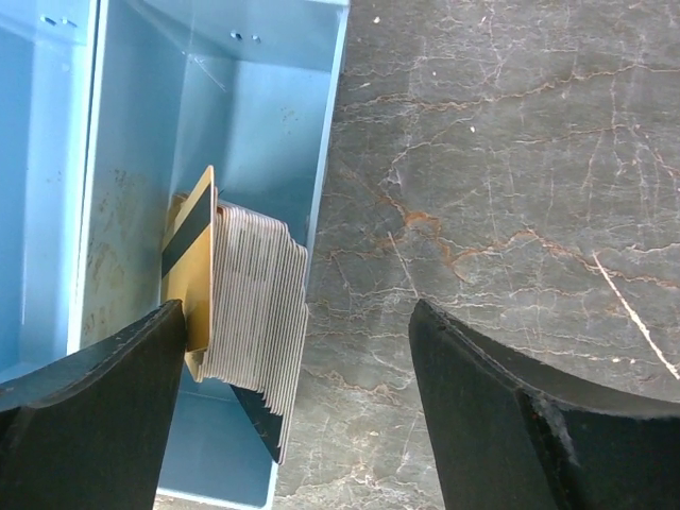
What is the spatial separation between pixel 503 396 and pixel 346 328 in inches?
5.44

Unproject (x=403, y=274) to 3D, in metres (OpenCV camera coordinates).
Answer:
(0.029, 0.009, 0.215)

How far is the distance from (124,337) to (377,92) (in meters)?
0.151

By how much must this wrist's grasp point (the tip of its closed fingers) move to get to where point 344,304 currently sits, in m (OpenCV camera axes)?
(0.016, 0.006, 0.068)

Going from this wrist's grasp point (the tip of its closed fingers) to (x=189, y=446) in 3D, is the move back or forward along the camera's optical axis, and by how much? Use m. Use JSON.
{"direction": "forward", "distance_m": 0.031}

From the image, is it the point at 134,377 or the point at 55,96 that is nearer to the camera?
the point at 134,377

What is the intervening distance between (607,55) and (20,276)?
286 millimetres

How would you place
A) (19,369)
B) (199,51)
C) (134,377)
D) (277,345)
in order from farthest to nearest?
(19,369), (199,51), (277,345), (134,377)

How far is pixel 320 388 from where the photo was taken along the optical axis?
223mm

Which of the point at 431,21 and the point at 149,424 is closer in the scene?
the point at 149,424

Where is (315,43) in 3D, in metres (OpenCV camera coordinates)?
(-0.010, -0.080, 0.173)

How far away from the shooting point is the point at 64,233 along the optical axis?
21.2 cm

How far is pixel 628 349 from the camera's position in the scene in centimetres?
21.6

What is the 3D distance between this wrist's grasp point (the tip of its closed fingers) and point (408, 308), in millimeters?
82

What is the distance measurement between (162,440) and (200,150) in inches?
5.24

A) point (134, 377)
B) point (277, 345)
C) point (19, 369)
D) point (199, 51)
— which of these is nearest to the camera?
point (134, 377)

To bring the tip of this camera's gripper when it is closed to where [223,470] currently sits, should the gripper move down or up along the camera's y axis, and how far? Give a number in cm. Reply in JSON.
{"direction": "down", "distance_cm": 6.4}

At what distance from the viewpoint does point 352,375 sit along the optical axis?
221mm

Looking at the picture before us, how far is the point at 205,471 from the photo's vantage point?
16.8 centimetres

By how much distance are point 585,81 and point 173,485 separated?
230 millimetres

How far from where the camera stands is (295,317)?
14.2 cm

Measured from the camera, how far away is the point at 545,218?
0.210 metres

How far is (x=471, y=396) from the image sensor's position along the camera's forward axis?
0.098m

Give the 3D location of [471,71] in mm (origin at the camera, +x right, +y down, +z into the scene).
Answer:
(56, -79, 203)

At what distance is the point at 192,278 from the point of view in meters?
0.148

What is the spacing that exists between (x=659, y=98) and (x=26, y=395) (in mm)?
243
